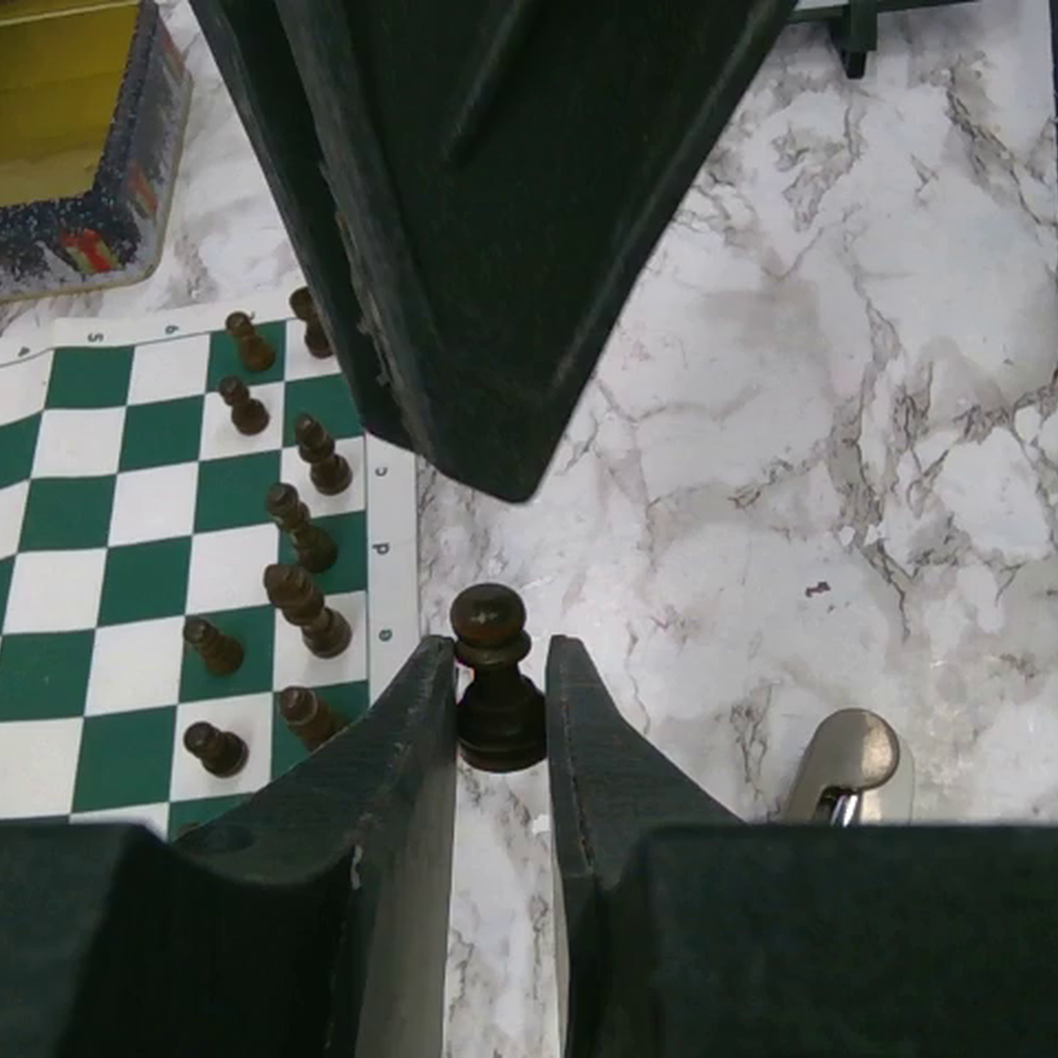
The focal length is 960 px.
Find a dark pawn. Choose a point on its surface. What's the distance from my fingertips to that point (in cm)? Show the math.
Where the fingertips would meet: at (504, 661), depth ≈ 14.9 cm
Dark pawn: at (499, 706), depth ≈ 14.3 cm
Ahead = object depth - fingertip depth = 14.3 - 14.9 = -0.6 cm
Right of the fingertips ≈ -0.1 cm
Down from the fingertips ≈ 0.6 cm
Total distance = √(ahead² + right² + down²) = √((-0.6)² + (-0.1)² + 0.6²) = 0.9 cm
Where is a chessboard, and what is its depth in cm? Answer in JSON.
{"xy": [51, 523], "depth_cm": 40.3}
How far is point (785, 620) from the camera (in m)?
0.350
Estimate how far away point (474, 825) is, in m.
0.326
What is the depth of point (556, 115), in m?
0.099
